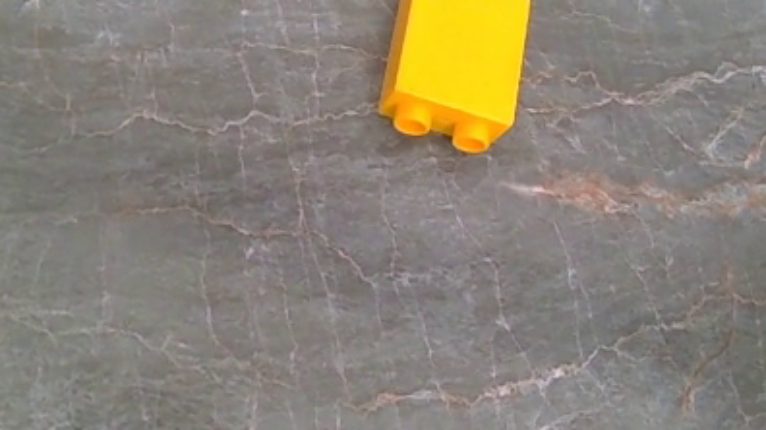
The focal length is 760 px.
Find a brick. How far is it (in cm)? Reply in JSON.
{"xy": [459, 55], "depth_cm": 19.0}
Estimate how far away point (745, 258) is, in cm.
21.9
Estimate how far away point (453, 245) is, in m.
0.195
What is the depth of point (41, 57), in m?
0.178
